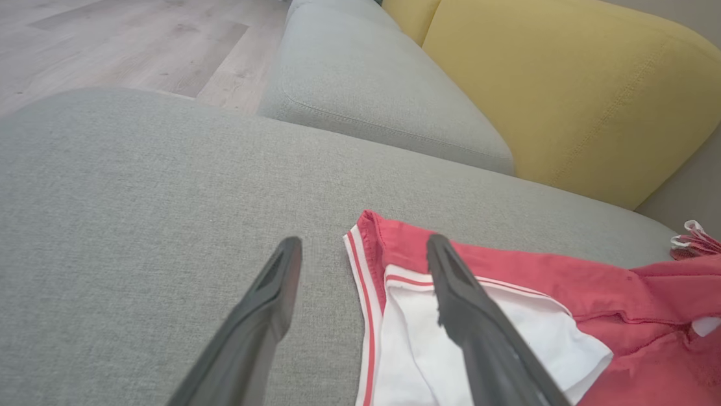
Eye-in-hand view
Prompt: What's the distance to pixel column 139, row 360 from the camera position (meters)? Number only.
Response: 0.157

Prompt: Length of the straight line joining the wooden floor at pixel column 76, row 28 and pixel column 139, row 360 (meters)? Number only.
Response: 1.765

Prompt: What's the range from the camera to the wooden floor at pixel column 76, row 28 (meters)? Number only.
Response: 1.301

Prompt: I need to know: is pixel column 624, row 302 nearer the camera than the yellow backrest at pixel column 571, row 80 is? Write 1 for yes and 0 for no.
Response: 1

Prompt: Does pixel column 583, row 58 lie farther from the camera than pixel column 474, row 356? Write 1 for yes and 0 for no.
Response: 1

